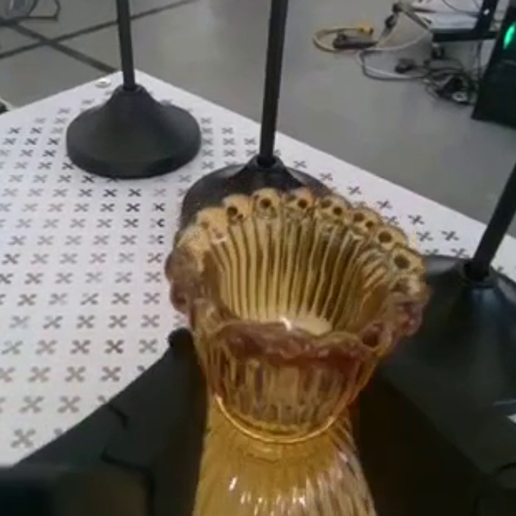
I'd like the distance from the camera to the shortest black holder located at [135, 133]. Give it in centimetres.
25.3
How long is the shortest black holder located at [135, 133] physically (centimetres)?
6.4
